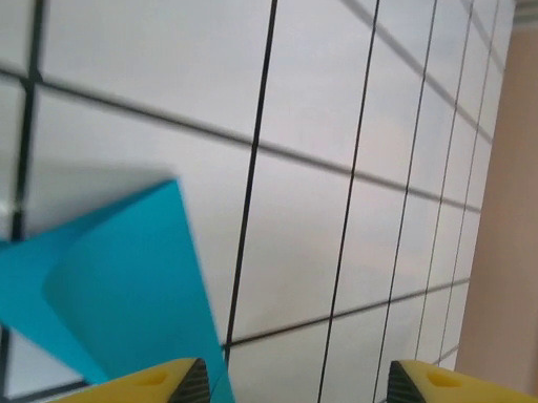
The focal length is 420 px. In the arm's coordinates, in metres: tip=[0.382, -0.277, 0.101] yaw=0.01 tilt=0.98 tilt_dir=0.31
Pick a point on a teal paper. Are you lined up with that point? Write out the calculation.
Teal paper: pixel (103, 290)
Where the gripper would land if lowered straight down: (88, 293)
Error right in the image ≈ 0.006 m
Error up in the image ≈ 0.000 m
Image right, in the arm's axes = (cos(yaw), sin(yaw)) = (cos(0.01), sin(0.01)) = (1.000, 0.010)
Image up, in the arm's axes = (-sin(yaw), cos(yaw)) = (-0.010, 1.000)
Move = error right · image right + error up · image up = 0.006 · (1.000, 0.010) + 0.000 · (-0.010, 1.000) = (0.006, 0.000) m
New position = tip + move = (0.382, -0.277) + (0.006, 0.000) = (0.388, -0.277) m
Length of the move = √(0.006² + 0.000²) = 0.006 m
Lined up (within 0.02 m)? 0.006 < 0.02, so yes
